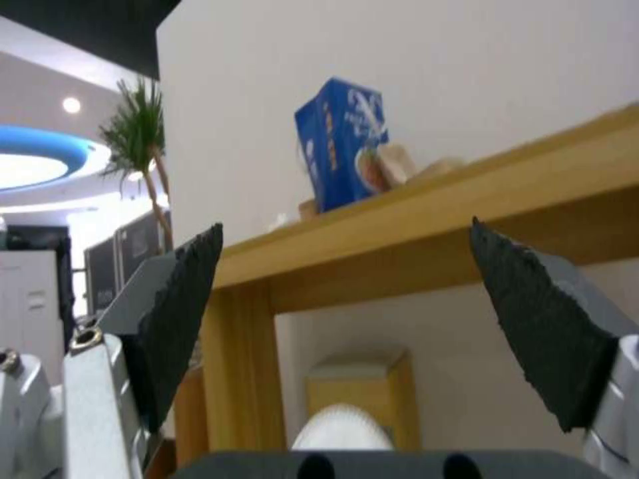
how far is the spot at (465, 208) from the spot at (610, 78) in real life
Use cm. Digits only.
64.4

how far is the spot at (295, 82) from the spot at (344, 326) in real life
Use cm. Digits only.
94.2

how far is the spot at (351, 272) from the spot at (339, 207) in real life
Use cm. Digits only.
38.8

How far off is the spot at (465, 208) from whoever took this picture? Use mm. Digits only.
725

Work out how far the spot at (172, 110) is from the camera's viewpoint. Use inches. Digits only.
91.7

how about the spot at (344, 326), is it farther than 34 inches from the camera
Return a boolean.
true

